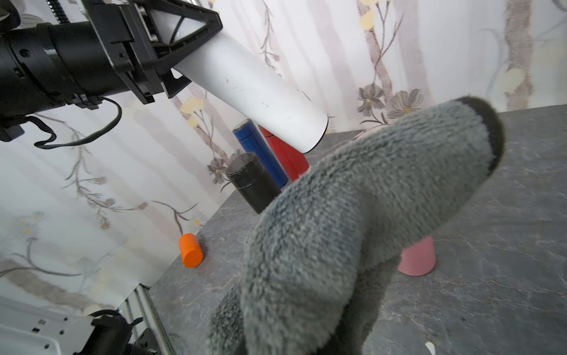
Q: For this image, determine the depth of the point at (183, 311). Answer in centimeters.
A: 48.4 cm.
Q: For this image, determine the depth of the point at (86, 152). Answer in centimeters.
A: 56.3 cm.
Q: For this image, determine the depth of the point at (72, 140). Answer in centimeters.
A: 54.4 cm.
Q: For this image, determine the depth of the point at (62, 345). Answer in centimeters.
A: 29.0 cm.
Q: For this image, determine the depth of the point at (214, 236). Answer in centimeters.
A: 64.9 cm.
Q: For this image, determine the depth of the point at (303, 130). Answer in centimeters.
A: 24.7 cm.
